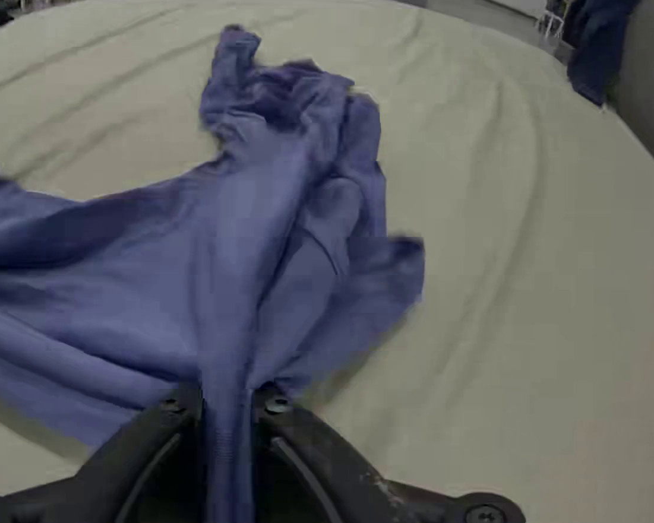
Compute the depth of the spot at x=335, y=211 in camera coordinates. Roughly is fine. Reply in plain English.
About 19 cm from the camera.
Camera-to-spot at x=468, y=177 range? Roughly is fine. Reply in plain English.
Maybe 29 cm.
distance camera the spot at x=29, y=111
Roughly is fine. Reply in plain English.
Around 26 cm.
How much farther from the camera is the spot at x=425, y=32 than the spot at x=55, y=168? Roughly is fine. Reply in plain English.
37 cm behind.
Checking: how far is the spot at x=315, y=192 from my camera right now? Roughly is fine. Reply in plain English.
Maybe 19 cm.
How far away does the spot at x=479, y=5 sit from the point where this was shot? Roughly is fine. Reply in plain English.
Somewhere near 442 cm.
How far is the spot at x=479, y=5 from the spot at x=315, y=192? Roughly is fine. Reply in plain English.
Roughly 662 cm in a straight line.
